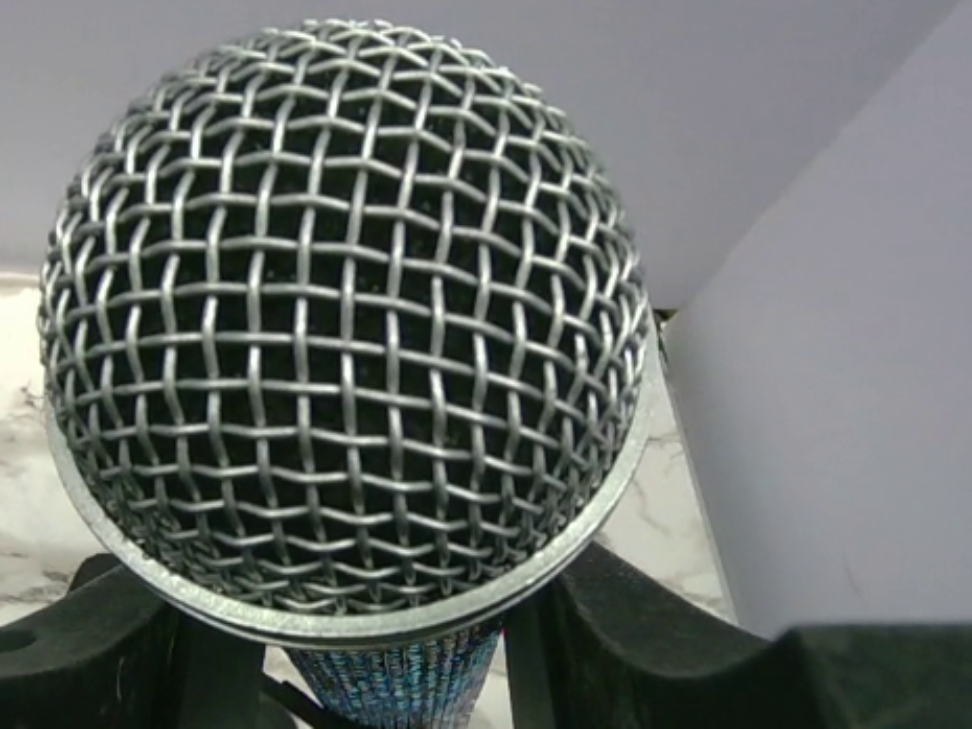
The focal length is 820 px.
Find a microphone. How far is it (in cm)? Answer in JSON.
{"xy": [348, 320], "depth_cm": 6.7}
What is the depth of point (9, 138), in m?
0.462
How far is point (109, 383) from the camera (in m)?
0.071
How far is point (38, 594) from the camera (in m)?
0.453
